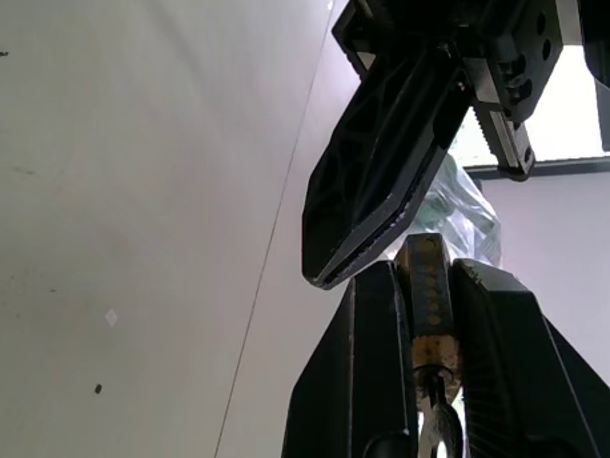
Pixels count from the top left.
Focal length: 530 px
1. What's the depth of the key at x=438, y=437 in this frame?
3.1 in
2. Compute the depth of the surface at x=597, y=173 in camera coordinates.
34.4 in
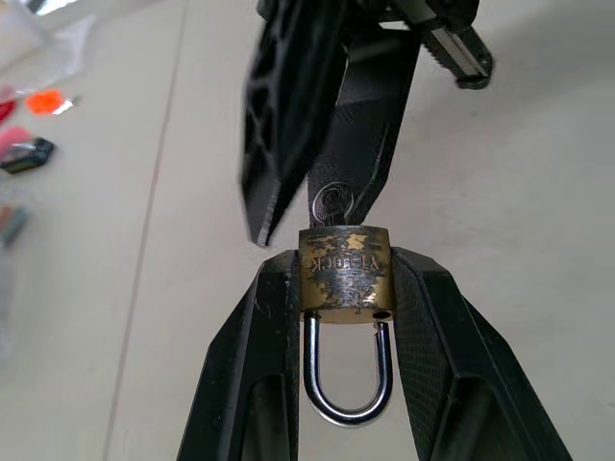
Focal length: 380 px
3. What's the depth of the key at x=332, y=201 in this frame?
4.4 in
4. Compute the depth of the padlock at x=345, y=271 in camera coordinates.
3.6 in
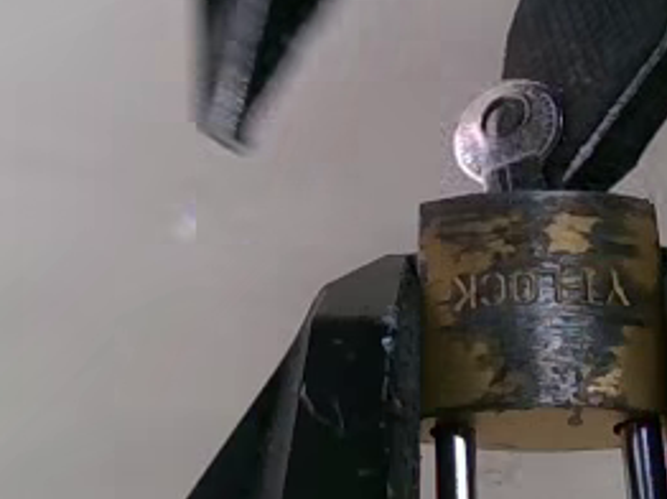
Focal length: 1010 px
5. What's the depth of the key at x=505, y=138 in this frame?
4.2 in
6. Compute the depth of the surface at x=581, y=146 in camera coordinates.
4.1 in
